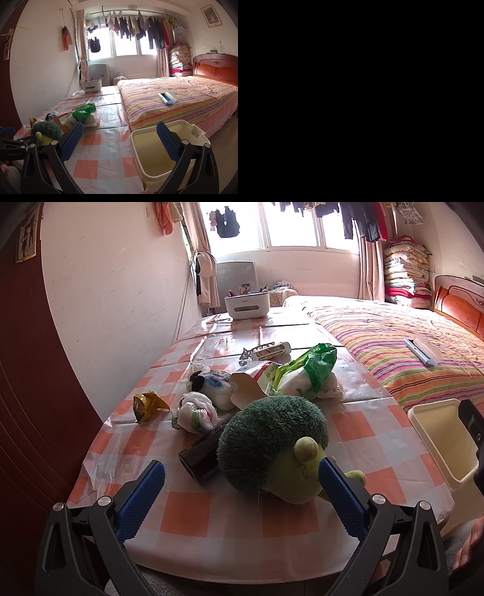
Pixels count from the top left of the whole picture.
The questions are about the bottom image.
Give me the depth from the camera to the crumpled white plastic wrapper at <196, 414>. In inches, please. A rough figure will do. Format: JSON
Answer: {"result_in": 9}
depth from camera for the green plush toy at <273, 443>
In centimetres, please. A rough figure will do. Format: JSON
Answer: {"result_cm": 14}
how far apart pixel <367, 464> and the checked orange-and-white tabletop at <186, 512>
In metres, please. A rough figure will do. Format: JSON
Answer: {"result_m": 0.22}
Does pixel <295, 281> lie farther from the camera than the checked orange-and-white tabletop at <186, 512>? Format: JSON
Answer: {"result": true}
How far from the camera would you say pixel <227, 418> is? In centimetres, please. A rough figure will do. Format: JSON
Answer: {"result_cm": 28}
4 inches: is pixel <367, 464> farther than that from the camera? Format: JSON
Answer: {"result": true}
